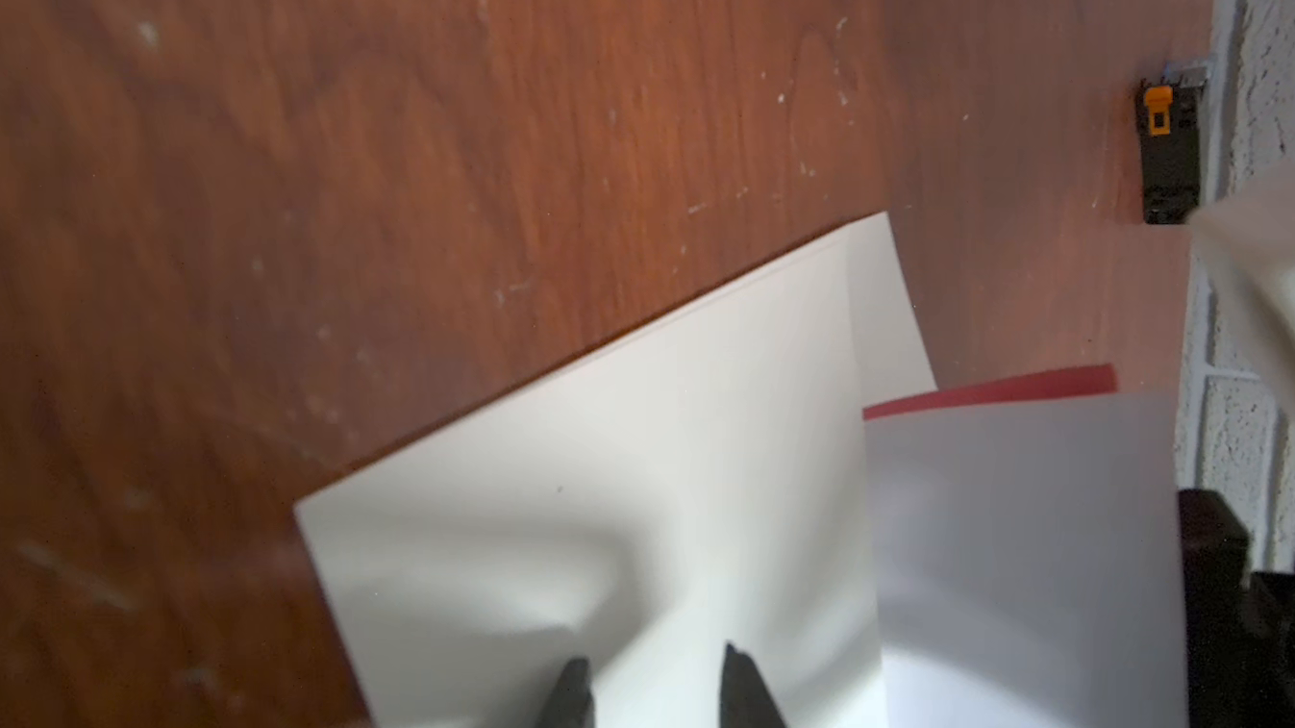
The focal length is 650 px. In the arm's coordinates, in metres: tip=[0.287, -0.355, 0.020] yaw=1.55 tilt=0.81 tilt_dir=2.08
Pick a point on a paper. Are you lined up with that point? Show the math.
Paper: at (635, 518)
Going straight down, the gripper lands at: (610, 660)
Gap right in the picture ~ 0.005 m
Gap up in the picture ~ 0.020 m
Picture right, in the arm's axes = (cos(yaw), sin(yaw)) = (cos(1.55), sin(1.55)) = (0.021, 1.000)
Picture up, in the arm's axes = (-sin(yaw), cos(yaw)) = (-1.000, 0.021)
Move = gap right * picture right + gap up * picture up = 0.005 * (0.021, 1.000) + 0.020 * (-1.000, 0.021) = (-0.020, 0.005) m
New position = tip + move = (0.287, -0.355) + (-0.020, 0.005) = (0.267, -0.350) m
Distance to move = sqrt((-0.020)**2 + 0.005**2) = 0.021 m
Lined up (within 0.02 m)? 0.021 >= 0.02, so no
